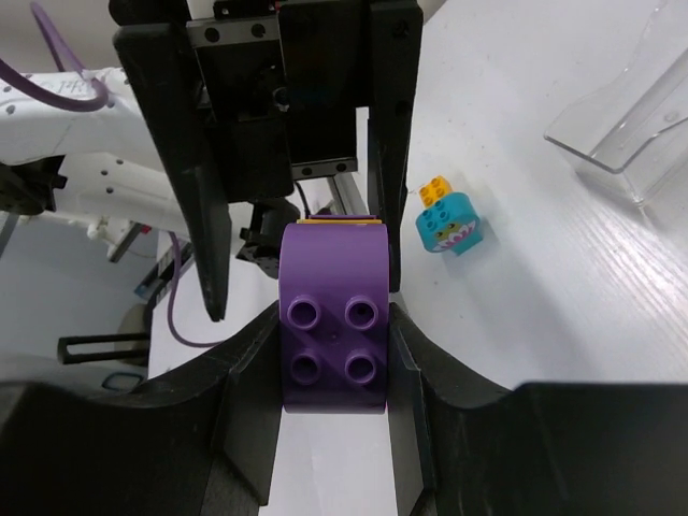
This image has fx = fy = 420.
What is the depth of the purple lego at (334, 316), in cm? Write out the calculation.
Real span ~ 5.6 cm
Edge pixels: (334, 224), (334, 411)
Apparent span = 411 - 224 = 187 px
Distance = focal length * real span / apparent span = 420 * 5.6 / 187 = 12.6 cm
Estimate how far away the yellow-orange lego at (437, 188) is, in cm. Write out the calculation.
Real span ~ 3.4 cm
Edge pixels: (421, 199), (447, 182)
Apparent span = sqrt((447 - 421)**2 + (199 - 182)**2) = 31 px
Distance = focal length * real span / apparent span = 420 * 3.4 / 31 = 46.1 cm
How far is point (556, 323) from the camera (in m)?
0.362
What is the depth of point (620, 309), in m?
0.331
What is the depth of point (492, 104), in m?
0.502
